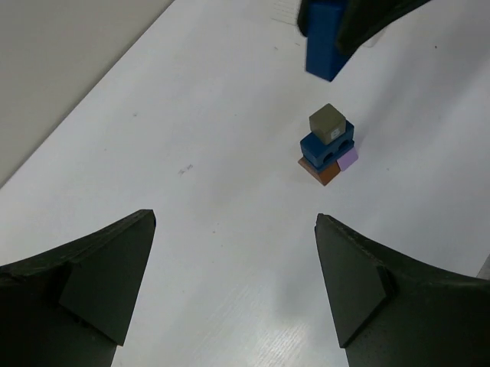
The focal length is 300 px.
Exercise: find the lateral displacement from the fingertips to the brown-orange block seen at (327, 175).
right 11.2 centimeters
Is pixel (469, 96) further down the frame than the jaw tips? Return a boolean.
false
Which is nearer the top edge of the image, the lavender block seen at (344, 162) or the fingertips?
the lavender block seen at (344, 162)
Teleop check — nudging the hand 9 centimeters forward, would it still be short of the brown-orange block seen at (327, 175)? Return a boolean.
true
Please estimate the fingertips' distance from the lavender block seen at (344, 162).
28.4 centimeters
